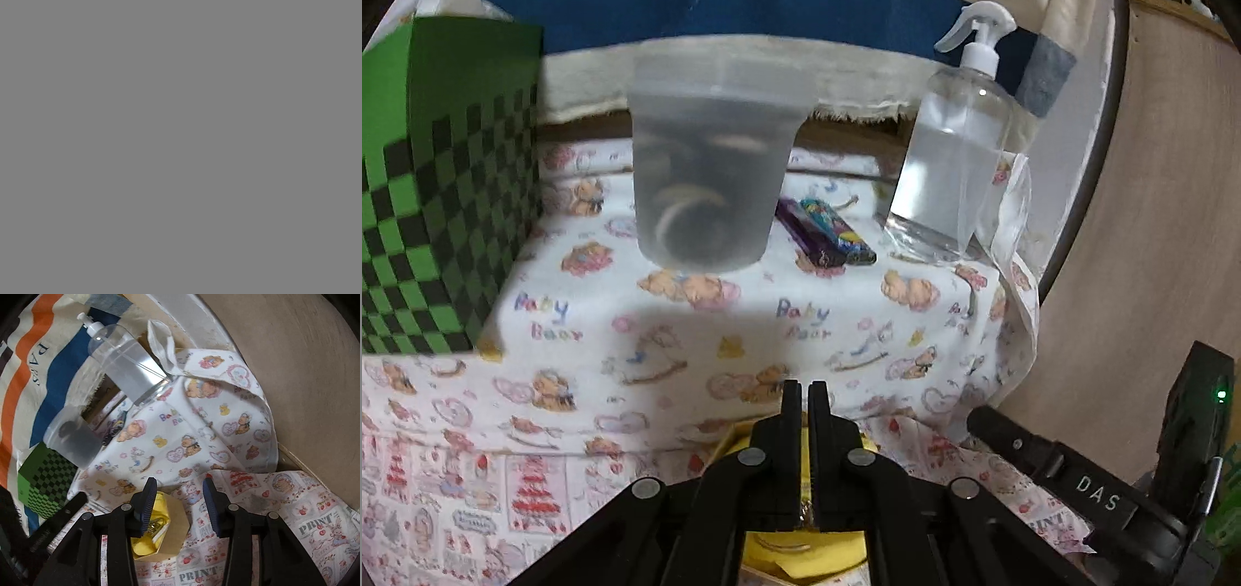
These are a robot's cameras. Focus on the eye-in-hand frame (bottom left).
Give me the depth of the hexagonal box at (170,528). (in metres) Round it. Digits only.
0.15

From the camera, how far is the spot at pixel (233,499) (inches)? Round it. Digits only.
7

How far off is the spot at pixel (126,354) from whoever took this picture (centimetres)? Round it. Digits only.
16

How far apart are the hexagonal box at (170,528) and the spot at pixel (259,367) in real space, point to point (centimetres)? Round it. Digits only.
22

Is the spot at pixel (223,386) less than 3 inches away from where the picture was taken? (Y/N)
N.

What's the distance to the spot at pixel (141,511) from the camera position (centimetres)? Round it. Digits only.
7

